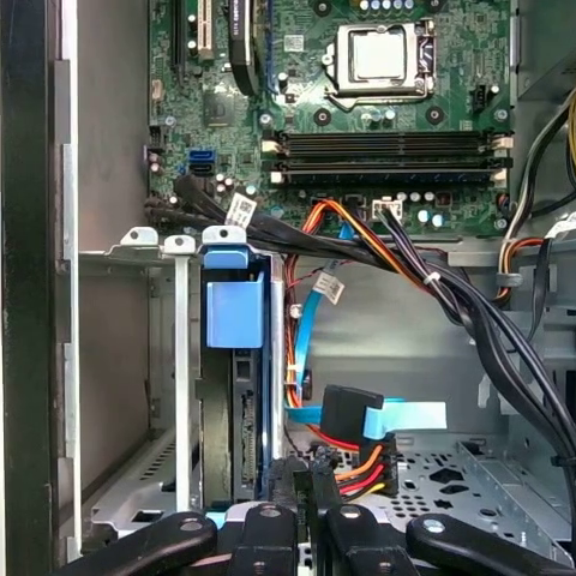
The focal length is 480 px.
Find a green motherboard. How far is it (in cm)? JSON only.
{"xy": [204, 119], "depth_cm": 32.7}
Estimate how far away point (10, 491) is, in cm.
17.6
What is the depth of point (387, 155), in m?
0.31
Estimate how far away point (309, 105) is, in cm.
32.2
